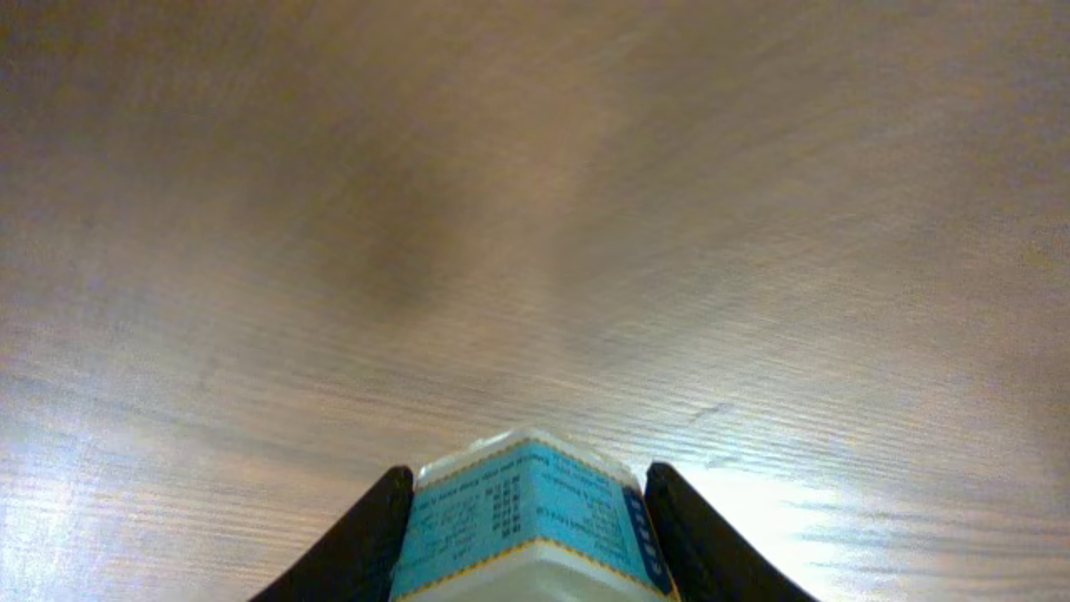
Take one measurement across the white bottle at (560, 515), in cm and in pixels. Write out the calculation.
Real size ≈ 3.7 cm
Endpoints: (410, 515), (647, 515)
Size in the image = 647 − 410 = 237 px
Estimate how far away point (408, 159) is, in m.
0.13
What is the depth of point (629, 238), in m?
0.14
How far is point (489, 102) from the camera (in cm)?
12.7
